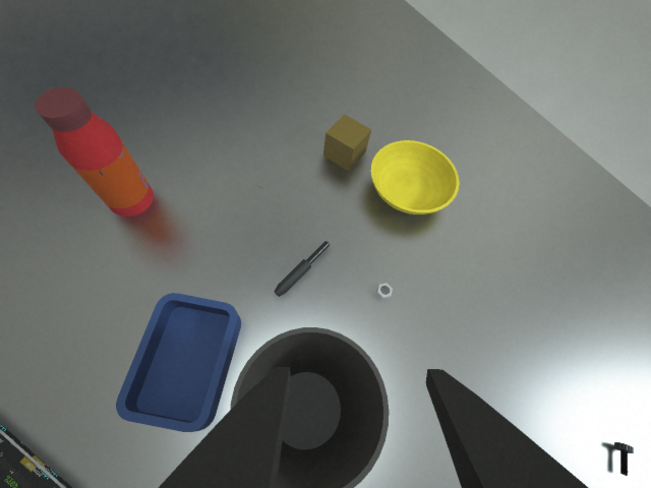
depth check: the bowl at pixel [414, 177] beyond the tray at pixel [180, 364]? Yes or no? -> Yes.
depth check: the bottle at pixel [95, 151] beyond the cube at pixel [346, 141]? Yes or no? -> No.
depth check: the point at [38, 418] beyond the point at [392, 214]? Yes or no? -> No.
